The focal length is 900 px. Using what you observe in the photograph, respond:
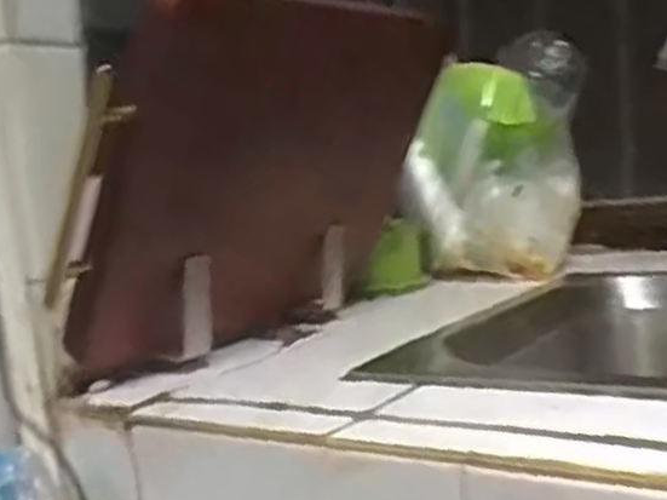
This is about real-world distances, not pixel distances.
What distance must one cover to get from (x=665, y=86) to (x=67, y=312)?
767 millimetres

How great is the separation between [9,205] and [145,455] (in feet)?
0.58

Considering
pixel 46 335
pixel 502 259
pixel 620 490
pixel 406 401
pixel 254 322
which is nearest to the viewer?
pixel 620 490

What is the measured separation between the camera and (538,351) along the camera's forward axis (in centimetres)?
77.5

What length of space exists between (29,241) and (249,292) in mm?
167

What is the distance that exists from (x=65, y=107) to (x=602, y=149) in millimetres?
711

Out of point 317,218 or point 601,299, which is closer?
point 317,218

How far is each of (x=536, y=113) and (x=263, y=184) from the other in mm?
347

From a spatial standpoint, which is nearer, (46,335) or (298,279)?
(46,335)

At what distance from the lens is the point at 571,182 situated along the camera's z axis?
88.2cm

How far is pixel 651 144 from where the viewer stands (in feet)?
3.49

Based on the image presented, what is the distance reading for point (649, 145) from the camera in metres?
1.07

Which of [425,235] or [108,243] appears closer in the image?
[108,243]

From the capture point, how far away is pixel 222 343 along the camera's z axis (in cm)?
65.3

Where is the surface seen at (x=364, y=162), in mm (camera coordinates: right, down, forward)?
(24, -67, 702)

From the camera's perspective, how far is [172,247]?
1.855 ft

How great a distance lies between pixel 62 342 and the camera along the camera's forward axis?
0.55m

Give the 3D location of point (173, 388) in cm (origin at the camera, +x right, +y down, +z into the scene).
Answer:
(-10.3, 8.9, 57.0)

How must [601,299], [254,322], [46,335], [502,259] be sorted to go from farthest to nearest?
1. [502,259]
2. [601,299]
3. [254,322]
4. [46,335]

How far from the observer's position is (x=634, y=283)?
760mm

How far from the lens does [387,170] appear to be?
0.74 meters

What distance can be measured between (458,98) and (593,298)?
22.8 cm

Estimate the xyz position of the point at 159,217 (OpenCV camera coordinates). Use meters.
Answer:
(-0.107, -0.020, 0.545)
